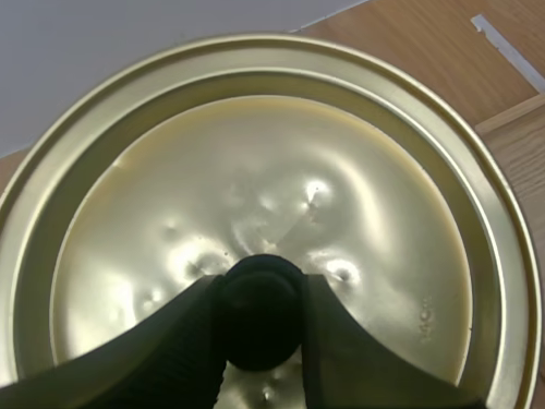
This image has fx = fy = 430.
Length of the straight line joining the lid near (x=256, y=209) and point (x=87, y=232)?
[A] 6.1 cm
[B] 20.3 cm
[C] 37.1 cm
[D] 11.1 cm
A
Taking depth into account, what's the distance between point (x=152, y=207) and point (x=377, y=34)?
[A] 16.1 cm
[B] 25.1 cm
B
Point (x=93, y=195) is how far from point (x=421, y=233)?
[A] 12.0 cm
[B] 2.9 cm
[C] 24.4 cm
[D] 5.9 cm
A
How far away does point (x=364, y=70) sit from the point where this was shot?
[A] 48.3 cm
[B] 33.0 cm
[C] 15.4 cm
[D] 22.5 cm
C
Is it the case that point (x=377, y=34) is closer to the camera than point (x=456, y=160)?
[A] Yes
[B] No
B
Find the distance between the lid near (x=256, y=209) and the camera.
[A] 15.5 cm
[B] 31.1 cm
A
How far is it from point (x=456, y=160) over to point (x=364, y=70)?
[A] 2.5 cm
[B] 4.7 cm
B
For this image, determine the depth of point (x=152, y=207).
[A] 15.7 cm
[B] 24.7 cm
A
